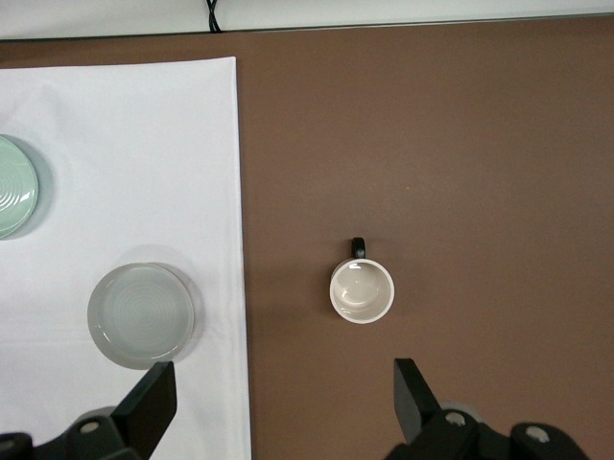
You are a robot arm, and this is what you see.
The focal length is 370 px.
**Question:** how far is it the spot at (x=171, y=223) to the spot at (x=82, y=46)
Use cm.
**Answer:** about 34.5 cm

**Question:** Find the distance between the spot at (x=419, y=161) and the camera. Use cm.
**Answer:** about 61.7 cm

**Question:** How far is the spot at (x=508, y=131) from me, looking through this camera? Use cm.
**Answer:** about 61.0 cm

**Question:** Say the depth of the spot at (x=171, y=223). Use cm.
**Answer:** about 63.5 cm

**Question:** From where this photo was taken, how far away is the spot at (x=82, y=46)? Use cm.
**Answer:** about 63.7 cm

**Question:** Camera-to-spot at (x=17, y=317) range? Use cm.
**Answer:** about 64.8 cm

